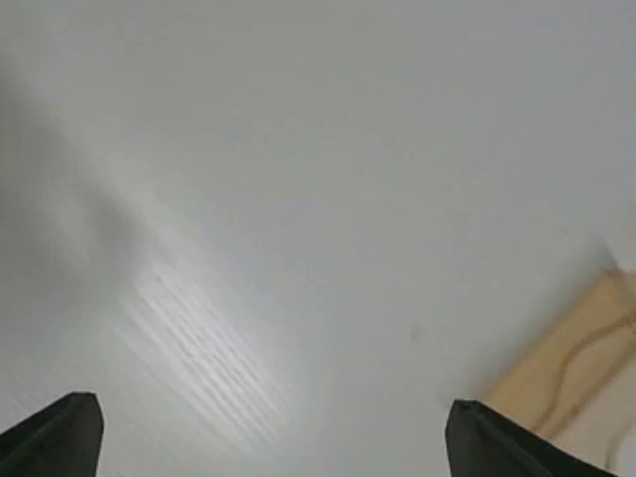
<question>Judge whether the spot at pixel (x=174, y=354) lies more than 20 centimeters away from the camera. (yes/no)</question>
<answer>yes</answer>
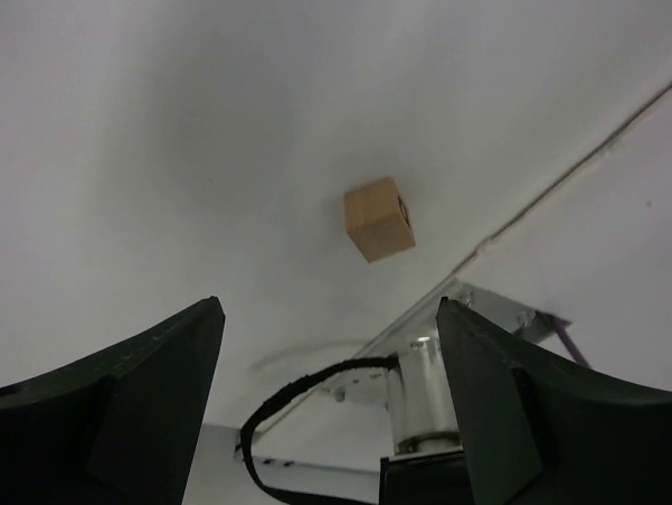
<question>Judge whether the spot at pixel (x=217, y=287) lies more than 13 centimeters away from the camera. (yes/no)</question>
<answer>yes</answer>
